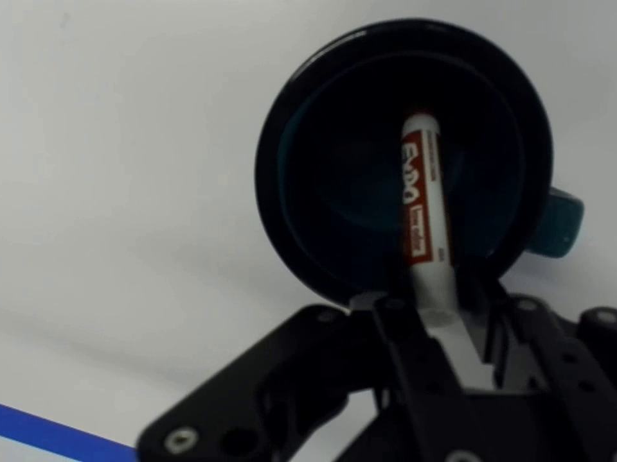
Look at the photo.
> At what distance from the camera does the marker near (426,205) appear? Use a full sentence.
In this image, the depth of the marker near (426,205) is roughly 16.9 centimetres.
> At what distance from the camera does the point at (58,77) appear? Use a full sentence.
In this image, the depth of the point at (58,77) is roughly 24.6 centimetres.
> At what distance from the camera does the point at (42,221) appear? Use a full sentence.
In this image, the depth of the point at (42,221) is roughly 26.8 centimetres.
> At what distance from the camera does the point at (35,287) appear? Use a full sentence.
In this image, the depth of the point at (35,287) is roughly 28.0 centimetres.
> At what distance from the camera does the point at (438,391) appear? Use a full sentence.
In this image, the depth of the point at (438,391) is roughly 8.6 centimetres.
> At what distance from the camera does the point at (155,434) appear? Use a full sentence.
In this image, the depth of the point at (155,434) is roughly 8.5 centimetres.
